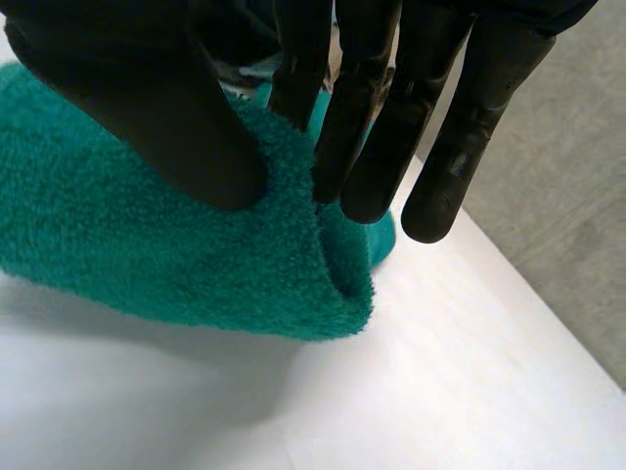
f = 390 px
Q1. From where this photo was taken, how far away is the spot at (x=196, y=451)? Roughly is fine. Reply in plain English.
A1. The spot at (x=196, y=451) sits 6 in from the camera.

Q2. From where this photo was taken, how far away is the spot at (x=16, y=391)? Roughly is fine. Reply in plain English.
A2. The spot at (x=16, y=391) sits 6 in from the camera.

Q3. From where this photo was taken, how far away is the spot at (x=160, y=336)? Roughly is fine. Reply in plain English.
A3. The spot at (x=160, y=336) sits 7 in from the camera.

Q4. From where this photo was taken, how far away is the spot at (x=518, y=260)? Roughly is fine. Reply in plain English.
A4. The spot at (x=518, y=260) sits 24 in from the camera.

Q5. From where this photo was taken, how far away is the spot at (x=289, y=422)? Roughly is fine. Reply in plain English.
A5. The spot at (x=289, y=422) sits 8 in from the camera.

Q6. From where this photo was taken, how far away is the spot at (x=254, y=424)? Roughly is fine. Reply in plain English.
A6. The spot at (x=254, y=424) sits 7 in from the camera.

